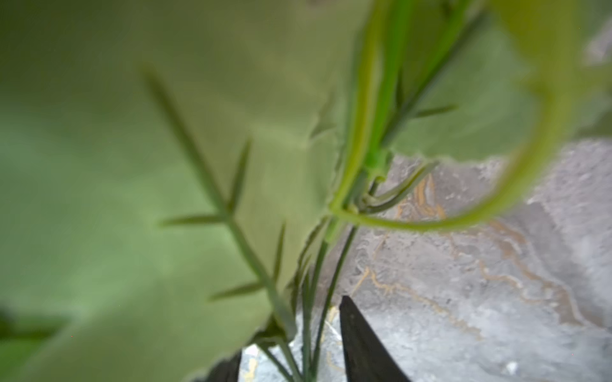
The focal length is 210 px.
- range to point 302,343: 5 inches.
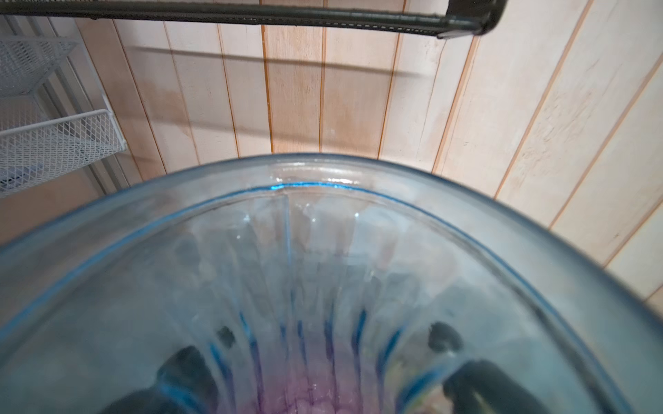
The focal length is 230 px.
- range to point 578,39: 8 inches.
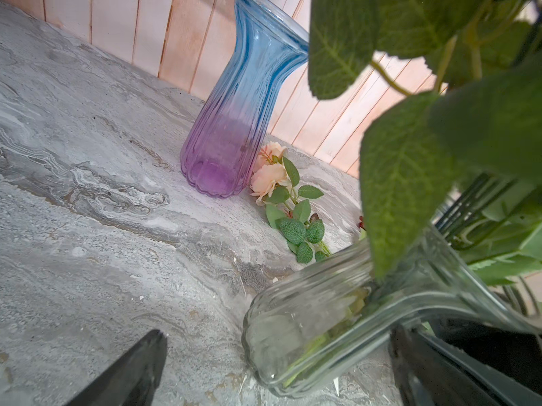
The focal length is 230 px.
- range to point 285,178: 15 inches.
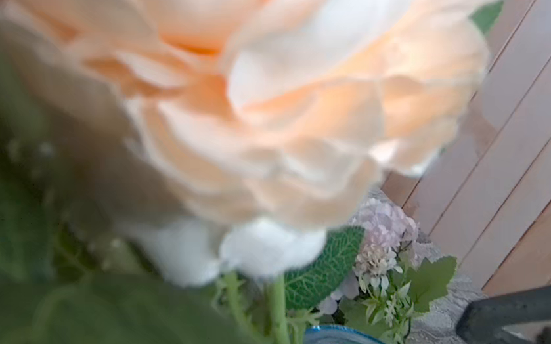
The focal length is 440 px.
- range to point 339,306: 17 inches.
